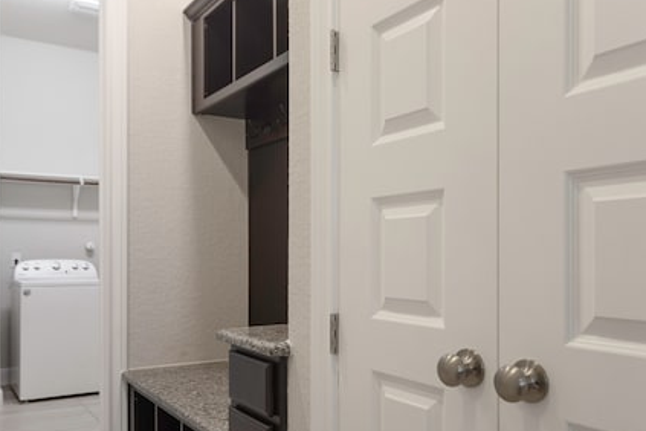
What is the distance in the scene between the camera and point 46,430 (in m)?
3.39

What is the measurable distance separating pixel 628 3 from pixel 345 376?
2.75 ft

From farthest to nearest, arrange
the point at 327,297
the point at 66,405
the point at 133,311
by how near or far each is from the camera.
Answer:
the point at 66,405, the point at 133,311, the point at 327,297

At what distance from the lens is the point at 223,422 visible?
5.92ft

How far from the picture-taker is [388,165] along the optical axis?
3.67 feet

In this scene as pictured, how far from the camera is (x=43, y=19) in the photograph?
447cm

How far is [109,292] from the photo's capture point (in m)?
2.51

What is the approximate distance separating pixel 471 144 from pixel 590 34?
0.23 metres

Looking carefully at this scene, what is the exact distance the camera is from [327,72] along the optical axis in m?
1.29

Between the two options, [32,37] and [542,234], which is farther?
[32,37]

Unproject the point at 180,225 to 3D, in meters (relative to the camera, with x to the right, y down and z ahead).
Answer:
(-0.69, 0.05, 2.74)

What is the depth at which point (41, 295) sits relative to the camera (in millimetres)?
4080

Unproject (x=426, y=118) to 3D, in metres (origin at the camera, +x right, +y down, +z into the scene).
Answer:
(0.19, -0.17, 1.05)

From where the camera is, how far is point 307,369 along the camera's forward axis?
1324mm

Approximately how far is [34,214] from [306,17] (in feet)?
13.6

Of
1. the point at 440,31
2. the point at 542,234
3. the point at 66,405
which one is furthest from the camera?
the point at 66,405

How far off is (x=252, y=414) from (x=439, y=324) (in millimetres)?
738

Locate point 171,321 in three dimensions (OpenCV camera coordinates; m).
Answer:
(-0.72, 0.51, 2.68)

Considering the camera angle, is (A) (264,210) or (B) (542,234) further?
(A) (264,210)

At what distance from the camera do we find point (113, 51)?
2587mm

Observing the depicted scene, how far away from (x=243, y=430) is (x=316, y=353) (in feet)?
1.42

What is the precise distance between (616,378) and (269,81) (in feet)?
6.30

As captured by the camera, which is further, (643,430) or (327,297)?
(327,297)
